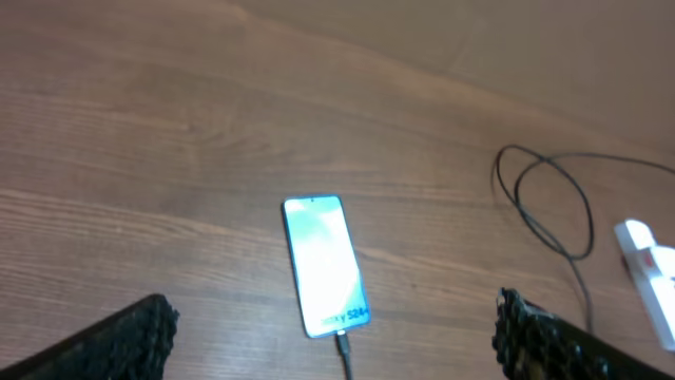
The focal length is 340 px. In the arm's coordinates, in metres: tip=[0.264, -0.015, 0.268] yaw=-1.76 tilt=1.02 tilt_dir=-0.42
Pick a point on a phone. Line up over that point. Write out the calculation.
Phone: pixel (331, 289)
Spot straight below the gripper: (231, 364)
Offset right in the picture ~ 0.094 m
Offset up in the picture ~ 0.077 m
Picture right, in the arm's axes = (cos(yaw), sin(yaw)) = (cos(-1.76), sin(-1.76)) = (-0.188, -0.982)
Picture up, in the arm's axes = (-sin(yaw), cos(yaw)) = (0.982, -0.188)
Move = offset right * picture right + offset up * picture up = 0.094 * (-0.188, -0.982) + 0.077 * (0.982, -0.188) = (0.058, -0.107) m
Goal = tip + move = (0.264, -0.015) + (0.058, -0.107) = (0.322, -0.122) m
Distance to move = sqrt(0.058**2 + (-0.107)**2) = 0.122 m
Lined up before moving (within 0.02 m)? 0.122 >= 0.02, so no
